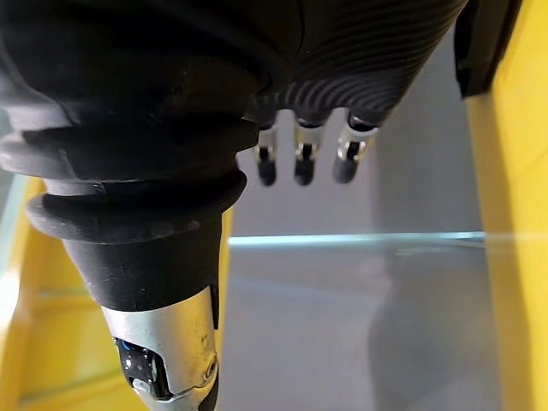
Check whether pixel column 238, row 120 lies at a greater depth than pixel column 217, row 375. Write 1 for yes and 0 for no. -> 0
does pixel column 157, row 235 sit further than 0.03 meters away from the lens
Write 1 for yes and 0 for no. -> 1
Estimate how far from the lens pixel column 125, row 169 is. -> about 0.050 meters
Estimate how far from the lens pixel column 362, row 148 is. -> about 0.167 meters
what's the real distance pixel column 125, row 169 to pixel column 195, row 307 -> about 0.046 meters
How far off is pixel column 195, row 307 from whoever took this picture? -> about 0.077 meters
